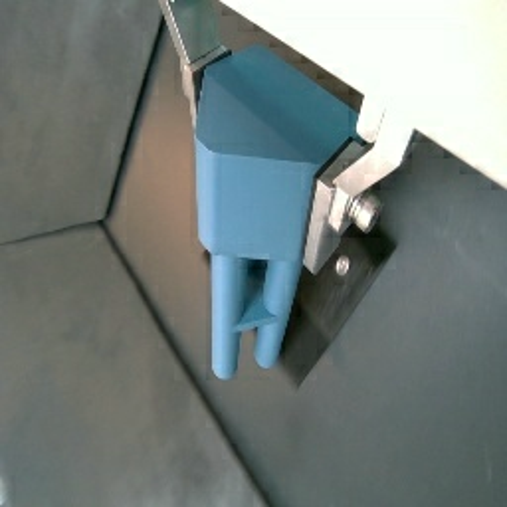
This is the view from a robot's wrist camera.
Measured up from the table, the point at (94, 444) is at 0.086m.
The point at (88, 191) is 0.024m above the table.
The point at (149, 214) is 0.000m above the table.
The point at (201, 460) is 0.030m above the table.
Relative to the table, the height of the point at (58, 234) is 0.038m.
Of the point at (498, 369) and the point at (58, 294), the point at (498, 369) is lower.
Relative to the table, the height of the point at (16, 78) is 0.088m.
